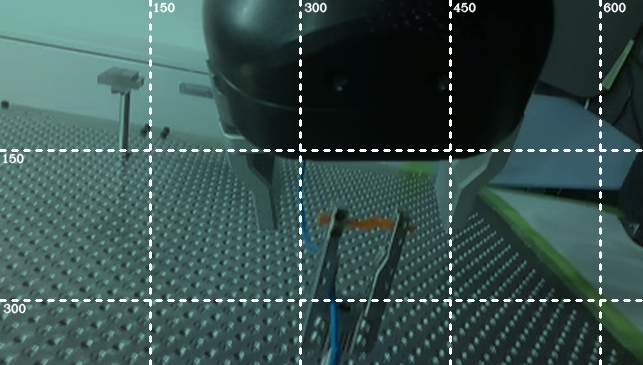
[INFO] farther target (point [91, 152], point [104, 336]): point [91, 152]
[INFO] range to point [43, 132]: 0.659 m
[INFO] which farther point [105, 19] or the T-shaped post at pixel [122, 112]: point [105, 19]
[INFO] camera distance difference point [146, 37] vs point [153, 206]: 0.656 m
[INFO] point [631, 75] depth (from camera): 1.185 m
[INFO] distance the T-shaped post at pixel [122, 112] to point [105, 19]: 0.663 m
